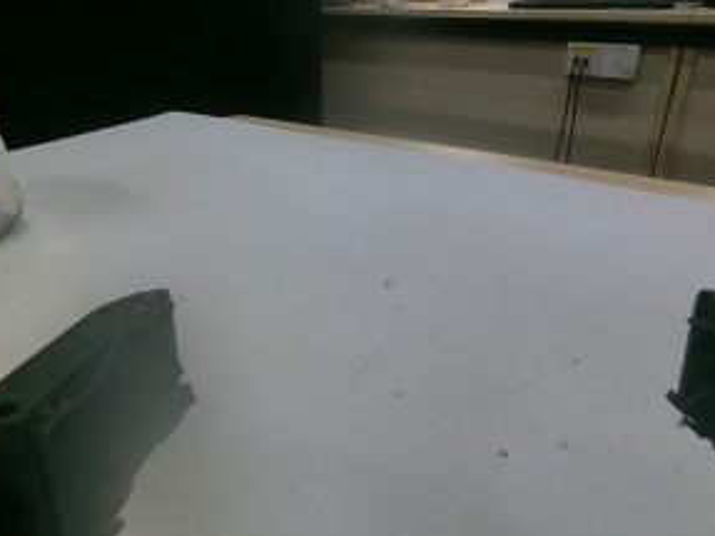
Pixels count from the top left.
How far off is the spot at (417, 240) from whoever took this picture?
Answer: 0.338 m
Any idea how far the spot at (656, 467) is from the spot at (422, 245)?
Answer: 0.184 m
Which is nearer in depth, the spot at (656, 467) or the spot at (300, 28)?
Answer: The spot at (656, 467)
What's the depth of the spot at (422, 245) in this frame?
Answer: 0.330 m
